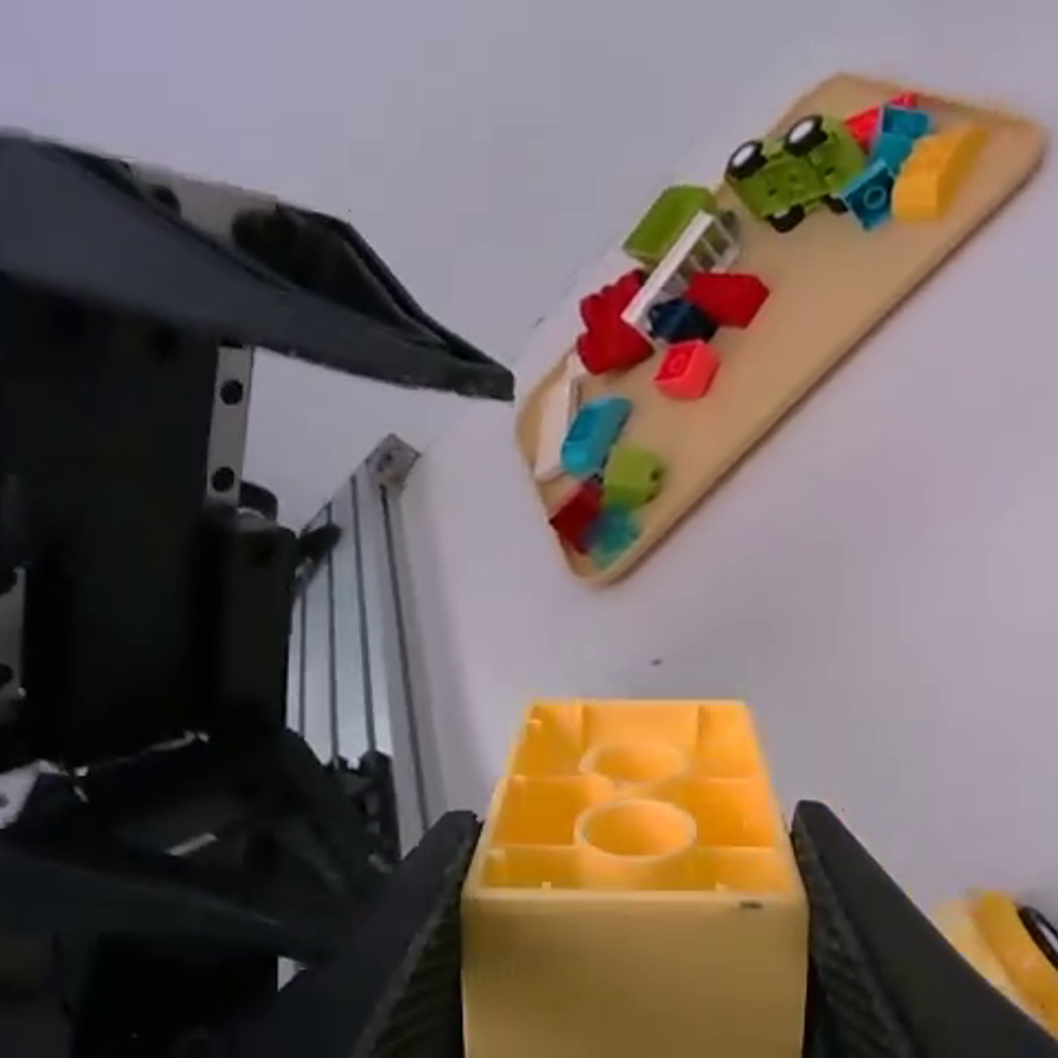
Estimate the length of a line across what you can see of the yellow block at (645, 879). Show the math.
Actual size ≈ 3.1 cm
Opposite edges: (468, 879), (799, 879)
Size in the image = 799 - 468 = 331 px
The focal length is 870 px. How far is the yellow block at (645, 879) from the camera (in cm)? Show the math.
Distance = focal length × actual size / size in the image = 870 × 3.1 / 331 = 8.1 cm
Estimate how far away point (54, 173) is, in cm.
12.6
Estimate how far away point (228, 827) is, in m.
0.178
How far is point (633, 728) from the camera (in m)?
0.115
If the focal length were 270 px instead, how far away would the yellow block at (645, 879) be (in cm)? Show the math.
Distance = focal length × actual size / size in the image = 270 × 3.1 / 331 = 2.5 cm
